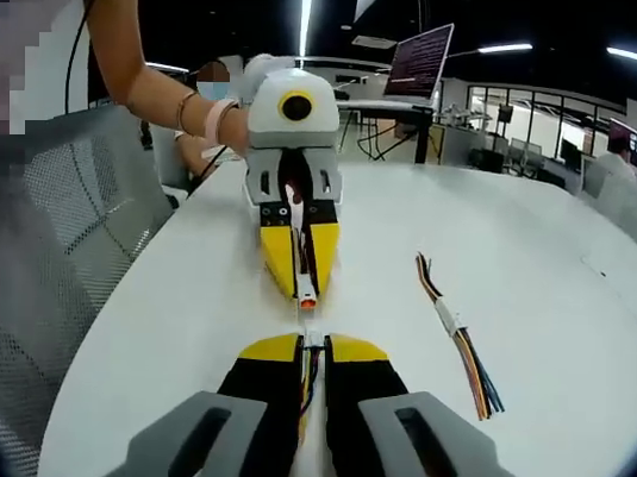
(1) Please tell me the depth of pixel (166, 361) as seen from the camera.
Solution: 0.120 m.
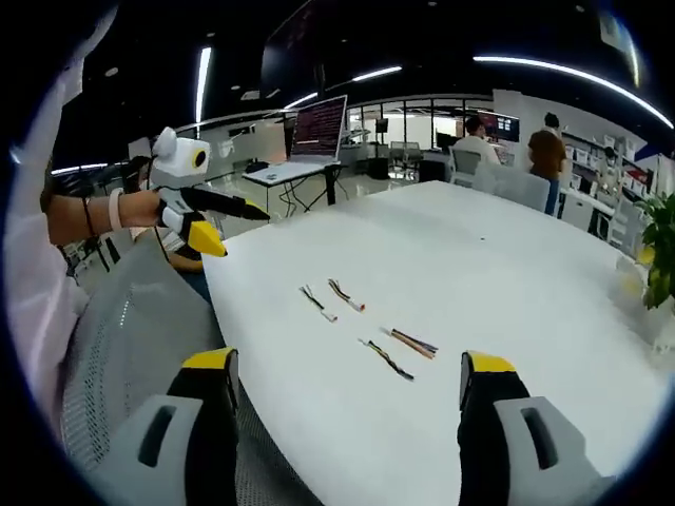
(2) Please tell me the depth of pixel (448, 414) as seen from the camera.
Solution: 0.170 m.
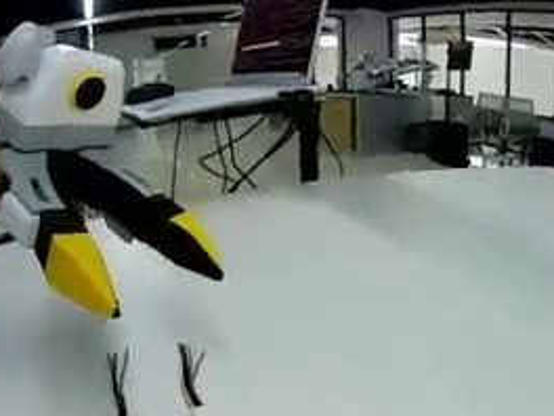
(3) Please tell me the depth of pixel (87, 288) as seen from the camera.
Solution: 0.208 m.
